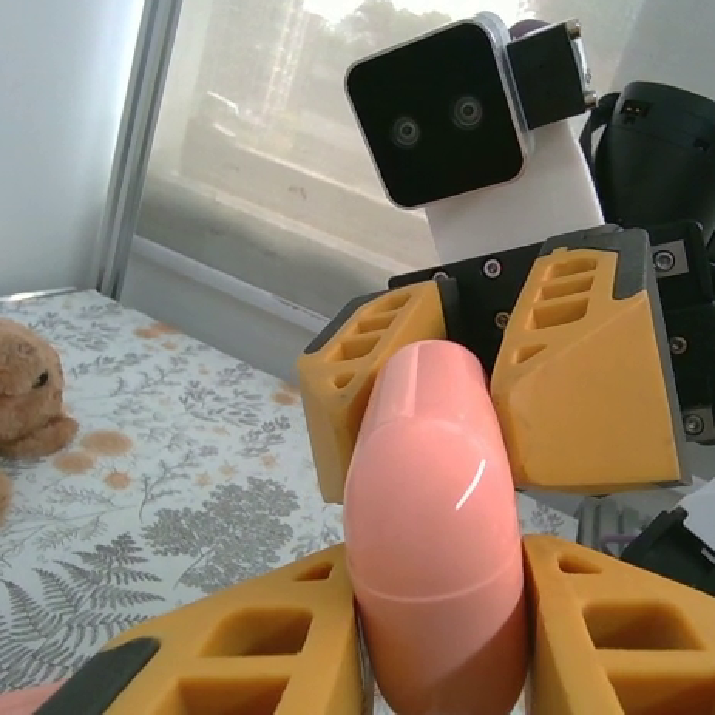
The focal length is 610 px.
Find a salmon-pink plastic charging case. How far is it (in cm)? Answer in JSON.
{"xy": [430, 510], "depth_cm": 6.7}
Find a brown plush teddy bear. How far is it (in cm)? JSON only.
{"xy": [3, 371], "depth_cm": 43.4}
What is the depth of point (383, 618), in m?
0.067
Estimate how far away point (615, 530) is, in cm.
70.7
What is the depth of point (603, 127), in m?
0.237
